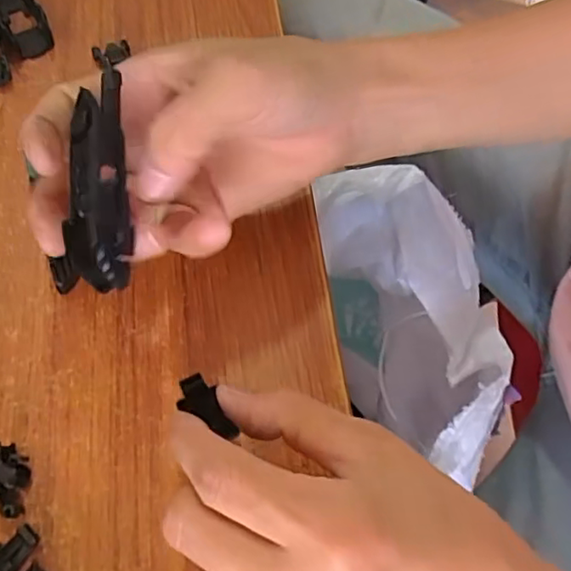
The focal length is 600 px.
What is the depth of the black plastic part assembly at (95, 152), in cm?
19.6
